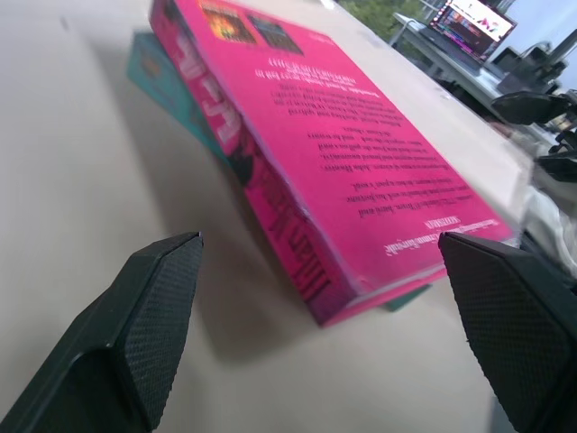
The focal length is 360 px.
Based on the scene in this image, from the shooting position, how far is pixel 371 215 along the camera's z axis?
0.510 feet

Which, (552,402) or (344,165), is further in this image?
(344,165)

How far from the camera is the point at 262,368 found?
145 millimetres

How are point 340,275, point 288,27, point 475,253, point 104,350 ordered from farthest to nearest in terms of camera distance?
point 288,27 > point 340,275 > point 475,253 > point 104,350

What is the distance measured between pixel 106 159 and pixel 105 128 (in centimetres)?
2.6

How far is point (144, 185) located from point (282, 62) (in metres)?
0.12

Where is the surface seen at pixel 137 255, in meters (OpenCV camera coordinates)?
(-0.033, 0.009, 0.077)

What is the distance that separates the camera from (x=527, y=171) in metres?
0.59

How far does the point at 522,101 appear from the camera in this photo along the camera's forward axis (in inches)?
12.64

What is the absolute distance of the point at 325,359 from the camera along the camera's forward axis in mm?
163

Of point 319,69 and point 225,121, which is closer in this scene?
point 225,121

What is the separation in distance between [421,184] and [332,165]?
0.06 metres

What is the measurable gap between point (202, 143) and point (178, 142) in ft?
0.05

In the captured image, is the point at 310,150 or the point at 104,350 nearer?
the point at 104,350

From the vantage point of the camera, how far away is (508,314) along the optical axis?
71 millimetres

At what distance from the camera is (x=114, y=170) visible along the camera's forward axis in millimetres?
182

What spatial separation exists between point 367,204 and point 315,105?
0.256 feet

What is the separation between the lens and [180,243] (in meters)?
0.09

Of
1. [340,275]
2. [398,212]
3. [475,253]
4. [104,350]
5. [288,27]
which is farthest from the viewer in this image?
[288,27]

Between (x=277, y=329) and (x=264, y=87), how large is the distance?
126mm

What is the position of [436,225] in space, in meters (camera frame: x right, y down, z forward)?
(0.073, 0.005, 0.175)

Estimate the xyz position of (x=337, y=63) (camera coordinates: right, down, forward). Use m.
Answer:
(0.038, -0.119, 0.275)

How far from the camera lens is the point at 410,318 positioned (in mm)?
213
